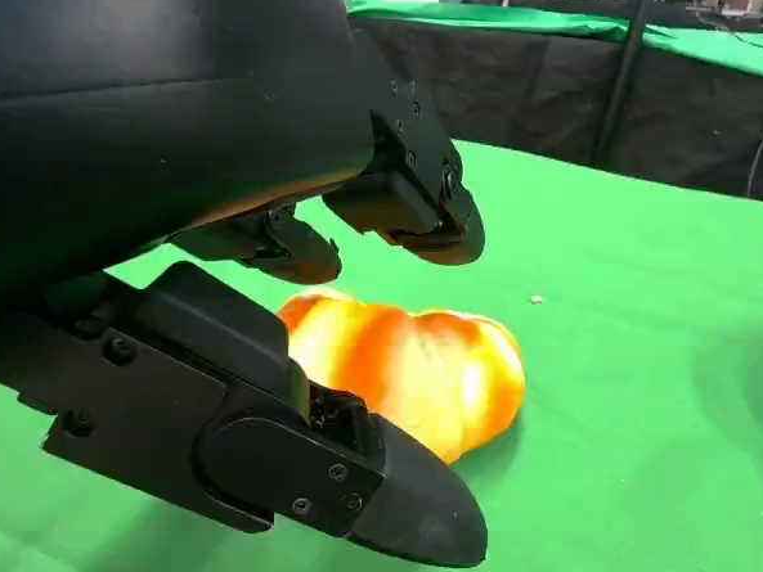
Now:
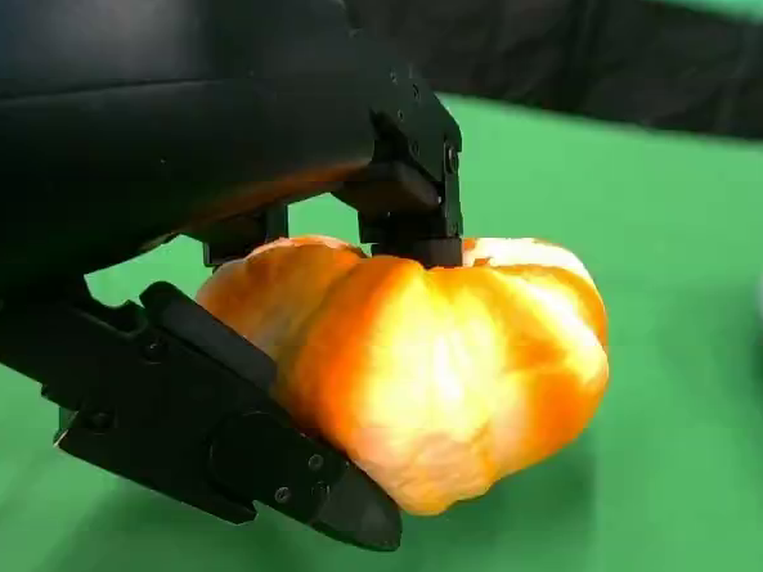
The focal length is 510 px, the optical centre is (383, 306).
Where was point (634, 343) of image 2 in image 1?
[668, 376]
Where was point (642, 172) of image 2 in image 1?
[674, 223]
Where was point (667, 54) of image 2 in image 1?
[697, 112]
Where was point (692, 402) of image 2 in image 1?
[721, 430]
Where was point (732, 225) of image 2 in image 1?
[760, 276]
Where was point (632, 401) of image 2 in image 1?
[666, 426]
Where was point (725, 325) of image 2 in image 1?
[752, 365]
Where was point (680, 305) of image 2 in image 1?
[710, 345]
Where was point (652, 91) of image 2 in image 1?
[683, 146]
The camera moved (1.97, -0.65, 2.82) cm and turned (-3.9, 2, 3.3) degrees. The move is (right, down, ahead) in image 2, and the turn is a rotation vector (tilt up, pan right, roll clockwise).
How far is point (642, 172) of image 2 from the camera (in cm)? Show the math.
Match in image 1: (674, 223)
Lens distortion: small
With the camera's turn undone = (674, 223) rotated by (3.9, -2, -3.3) degrees = (649, 173)
Shift in x = 649 - 642 = 7 px, too small to triangulate
Depth by eye ≈ 37.3 cm
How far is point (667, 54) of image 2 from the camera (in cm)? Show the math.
Match in image 1: (697, 112)
Lens distortion: small
With the camera's turn undone = (697, 112) rotated by (3.9, -2, -3.3) degrees = (669, 58)
Shift in y = 58 - 54 = 4 px, too small to triangulate
Depth by eye ≈ 78.3 cm
